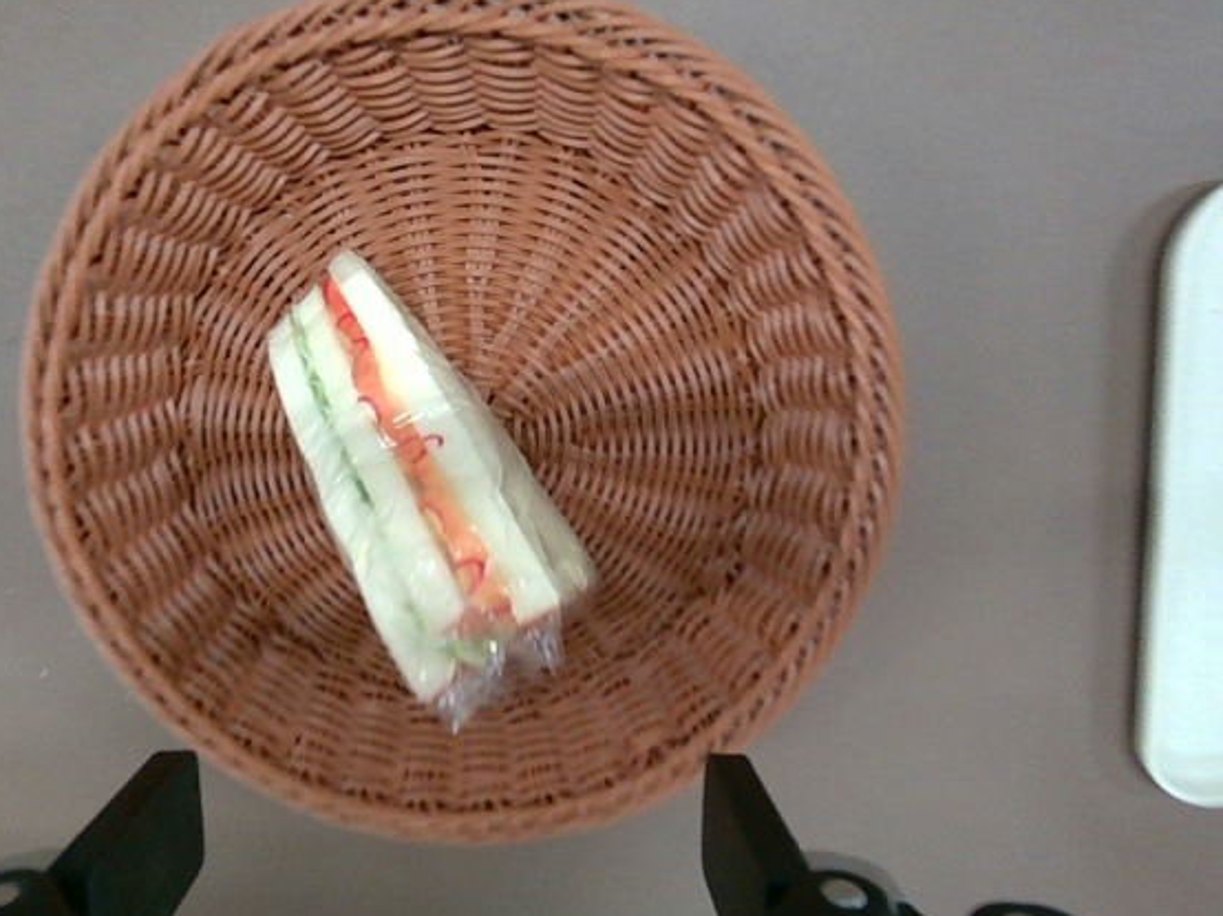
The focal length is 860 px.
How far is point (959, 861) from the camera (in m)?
0.389
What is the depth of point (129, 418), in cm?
30.6
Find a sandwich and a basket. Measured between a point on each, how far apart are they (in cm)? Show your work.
Sandwich: at (418, 482), depth ≈ 24.2 cm
Basket: at (694, 327), depth ≈ 31.4 cm
Gap in the image plane ≈ 10.9 cm
Depth gap = 31.4 - 24.2 = 7.2 cm
Straight-line distance = sqrt(gap in the image plane^2 + depth gap^2) = sqrt(10.9^2 + 7.2^2) = 13.1 cm
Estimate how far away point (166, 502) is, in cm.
32.3
